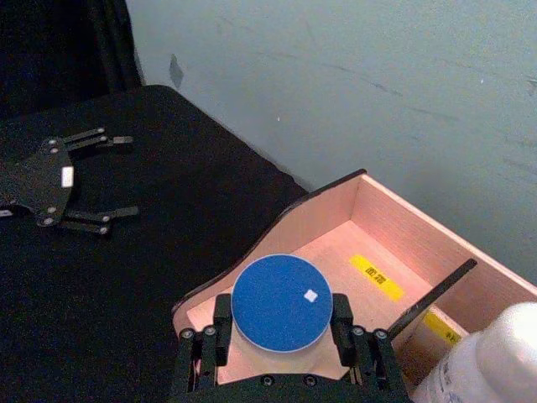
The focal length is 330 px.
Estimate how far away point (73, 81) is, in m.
0.78
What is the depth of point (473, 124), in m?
0.27
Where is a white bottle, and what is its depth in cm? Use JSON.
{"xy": [487, 362], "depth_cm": 13.2}
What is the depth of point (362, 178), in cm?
28.3
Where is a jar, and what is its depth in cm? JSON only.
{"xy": [281, 303], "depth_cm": 15.1}
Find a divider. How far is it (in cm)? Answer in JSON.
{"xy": [432, 294], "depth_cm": 20.3}
